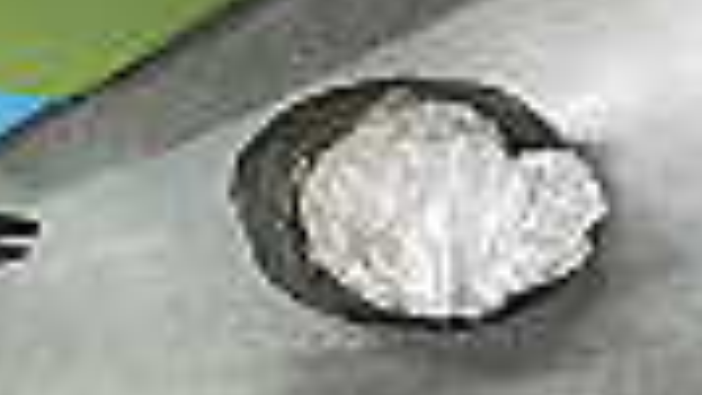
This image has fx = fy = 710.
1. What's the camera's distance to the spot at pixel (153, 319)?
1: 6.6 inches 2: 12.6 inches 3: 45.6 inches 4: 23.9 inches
3: 45.6 inches
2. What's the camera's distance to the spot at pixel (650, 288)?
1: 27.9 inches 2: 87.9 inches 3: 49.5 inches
1: 27.9 inches
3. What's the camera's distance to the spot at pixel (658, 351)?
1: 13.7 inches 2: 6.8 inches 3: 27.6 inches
3: 27.6 inches
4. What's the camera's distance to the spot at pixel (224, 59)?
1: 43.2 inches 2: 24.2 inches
1: 43.2 inches
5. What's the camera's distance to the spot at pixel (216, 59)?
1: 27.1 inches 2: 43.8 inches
2: 43.8 inches
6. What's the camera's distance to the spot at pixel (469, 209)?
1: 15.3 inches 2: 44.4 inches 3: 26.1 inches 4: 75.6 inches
3: 26.1 inches
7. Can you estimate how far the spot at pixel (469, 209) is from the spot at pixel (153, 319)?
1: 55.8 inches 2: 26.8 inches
2: 26.8 inches
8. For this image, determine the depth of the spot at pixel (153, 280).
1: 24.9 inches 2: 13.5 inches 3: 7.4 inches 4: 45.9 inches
4: 45.9 inches
